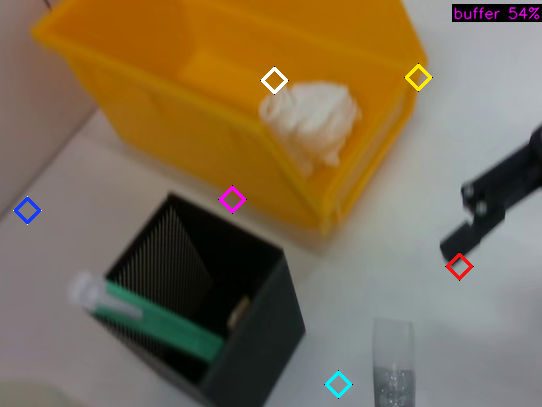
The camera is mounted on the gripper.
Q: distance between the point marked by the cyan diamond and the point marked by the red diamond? about 4.3 in
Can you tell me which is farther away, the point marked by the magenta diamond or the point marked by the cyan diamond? the point marked by the magenta diamond
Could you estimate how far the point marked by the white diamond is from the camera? about 17.6 in
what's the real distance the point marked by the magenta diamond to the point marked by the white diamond about 4.5 in
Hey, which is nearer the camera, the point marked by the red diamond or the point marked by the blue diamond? the point marked by the red diamond
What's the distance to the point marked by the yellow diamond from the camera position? about 14.1 in
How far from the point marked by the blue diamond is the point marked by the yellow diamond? about 12.3 in
